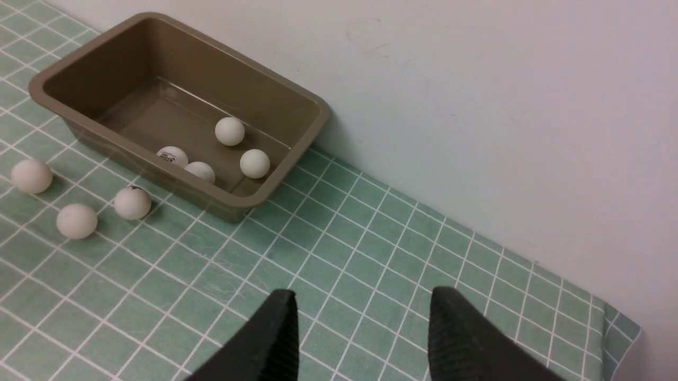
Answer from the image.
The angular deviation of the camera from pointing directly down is 41°.
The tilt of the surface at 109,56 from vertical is 10°.
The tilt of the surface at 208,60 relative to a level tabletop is 84°.
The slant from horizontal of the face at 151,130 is 1°.
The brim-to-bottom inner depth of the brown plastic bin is 0.093 meters.
